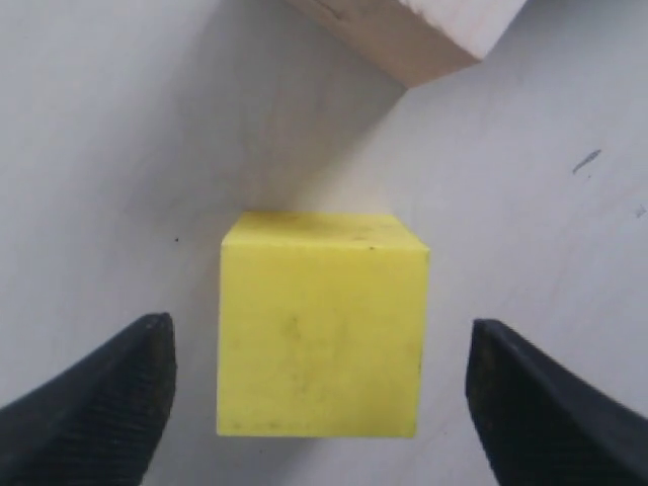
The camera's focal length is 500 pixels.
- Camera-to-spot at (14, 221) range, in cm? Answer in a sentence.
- From the lens, the spot at (14, 221) is about 19.5 cm away.
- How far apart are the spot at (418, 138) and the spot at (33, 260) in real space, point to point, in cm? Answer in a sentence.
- Measured point to point, the spot at (418, 138) and the spot at (33, 260) are 15.9 cm apart.
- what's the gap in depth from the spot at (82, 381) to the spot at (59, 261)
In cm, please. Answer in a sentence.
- Along the optical axis, the spot at (59, 261) lies beyond the spot at (82, 381) by 11.5 cm.
